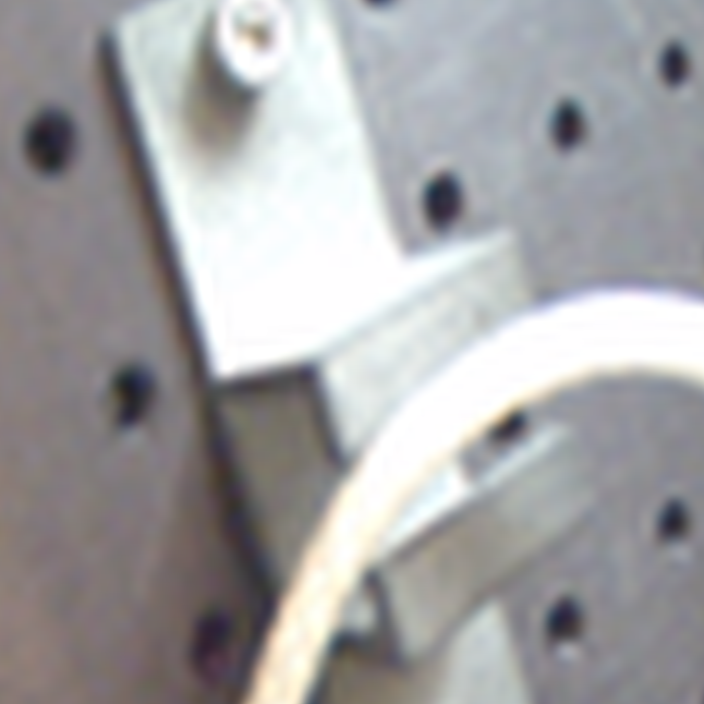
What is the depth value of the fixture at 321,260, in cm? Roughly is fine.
around 16 centimetres
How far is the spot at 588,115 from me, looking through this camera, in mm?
around 187 millimetres
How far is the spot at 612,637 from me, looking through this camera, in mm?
around 185 millimetres
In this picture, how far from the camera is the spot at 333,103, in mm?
around 161 millimetres
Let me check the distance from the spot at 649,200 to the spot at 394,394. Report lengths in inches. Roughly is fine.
around 3 inches
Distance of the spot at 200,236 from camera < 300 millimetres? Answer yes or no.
yes
